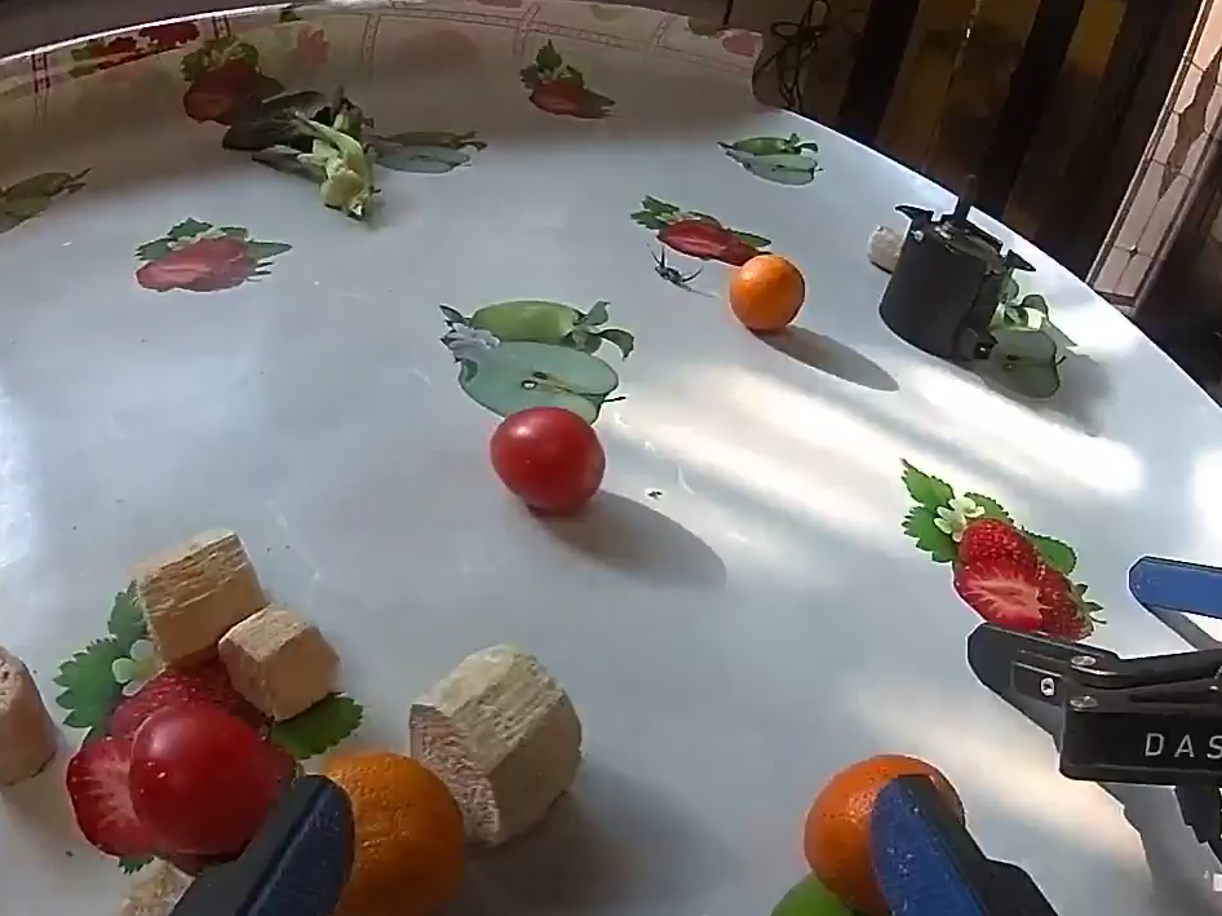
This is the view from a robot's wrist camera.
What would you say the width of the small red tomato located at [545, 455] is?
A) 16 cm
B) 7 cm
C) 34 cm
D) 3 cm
D
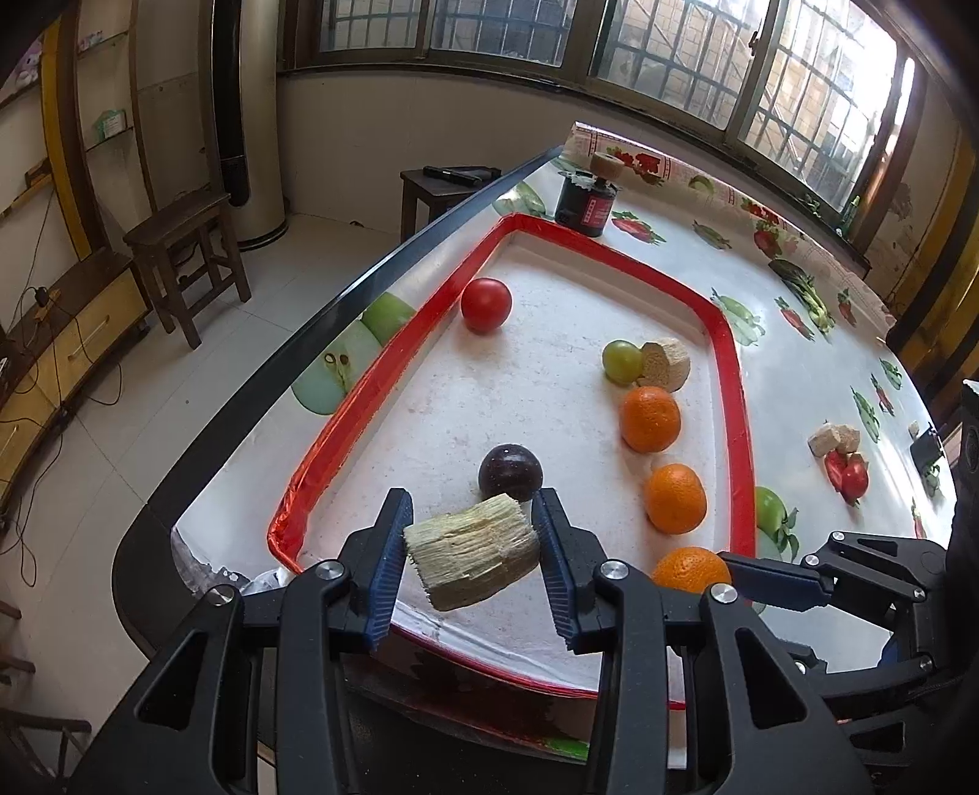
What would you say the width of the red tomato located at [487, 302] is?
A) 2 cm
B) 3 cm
B
